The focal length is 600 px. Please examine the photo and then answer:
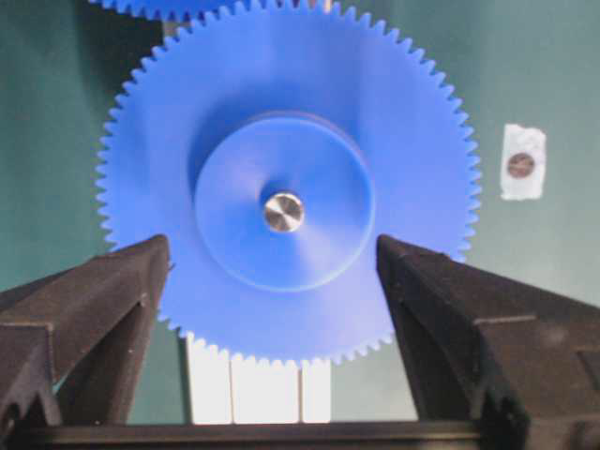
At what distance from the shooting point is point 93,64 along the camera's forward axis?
9.51 inches

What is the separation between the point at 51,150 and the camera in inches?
9.95

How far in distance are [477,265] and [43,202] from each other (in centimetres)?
19.2

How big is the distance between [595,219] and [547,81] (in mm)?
65

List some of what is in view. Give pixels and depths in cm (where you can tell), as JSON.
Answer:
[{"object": "small gear", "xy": [183, 6]}, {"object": "shaft", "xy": [283, 211], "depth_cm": 17.6}]

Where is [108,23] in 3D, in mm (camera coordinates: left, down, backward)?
(72, -79, -237)

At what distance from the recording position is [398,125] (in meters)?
0.18

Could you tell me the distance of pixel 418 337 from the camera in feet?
0.45

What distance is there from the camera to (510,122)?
0.24 meters

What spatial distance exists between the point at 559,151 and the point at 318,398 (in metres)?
0.15

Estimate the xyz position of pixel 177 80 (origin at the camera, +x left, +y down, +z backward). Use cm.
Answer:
(3.4, -4.3, -18.0)

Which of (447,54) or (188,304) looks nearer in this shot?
(188,304)

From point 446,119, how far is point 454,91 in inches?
2.63

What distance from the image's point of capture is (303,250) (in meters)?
0.18

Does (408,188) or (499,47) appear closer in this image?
(408,188)

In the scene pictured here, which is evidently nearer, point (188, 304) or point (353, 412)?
point (188, 304)

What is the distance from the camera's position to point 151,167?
7.41 inches

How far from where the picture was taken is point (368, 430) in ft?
0.27
